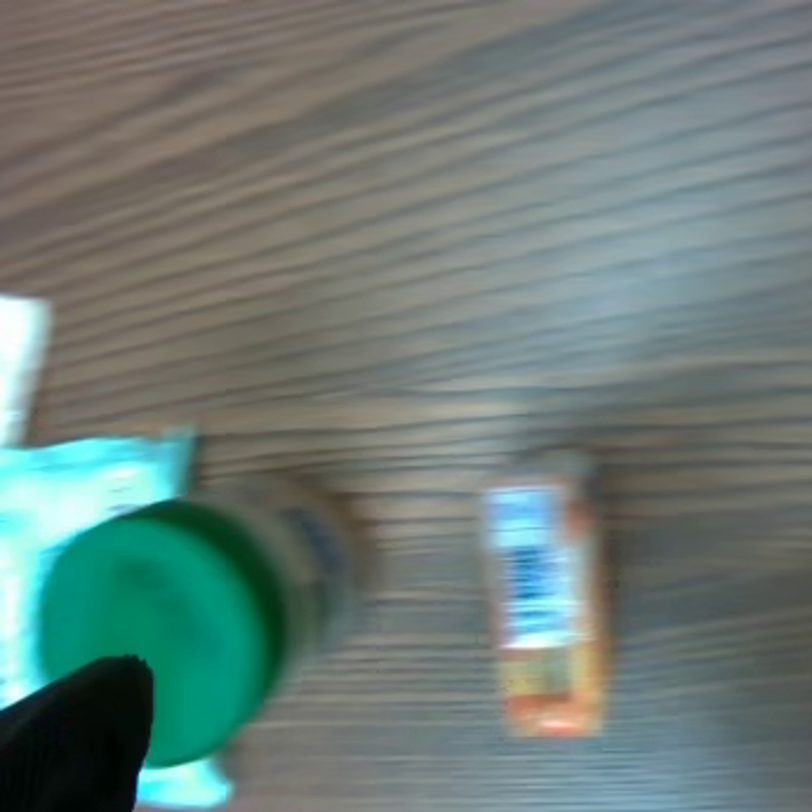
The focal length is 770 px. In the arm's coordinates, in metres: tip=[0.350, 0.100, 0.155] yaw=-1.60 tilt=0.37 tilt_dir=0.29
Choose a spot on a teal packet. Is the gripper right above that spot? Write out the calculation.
Teal packet: pixel (60, 486)
Spot straight below the gripper: (572, 519)
Error right in the image ≈ -0.182 m
Error up in the image ≈ -0.003 m
Image right, in the arm's axes = (cos(yaw), sin(yaw)) = (cos(-1.60), sin(-1.60)) = (-0.029, -1.000)
Image up, in the arm's axes = (-sin(yaw), cos(yaw)) = (1.000, -0.029)
Move = error right * image right + error up * image up = -0.182 * (-0.029, -1.000) + (-0.003) * (1.000, -0.029) = (0.002, 0.182) m
Target = tip + move = (0.350, 0.100) + (0.002, 0.182) = (0.352, 0.282) m
Length of the move = sqrt(0.002^2 + 0.182^2) = 0.182 m
Lined up (within 0.02 m)? 0.182 >= 0.02, so no
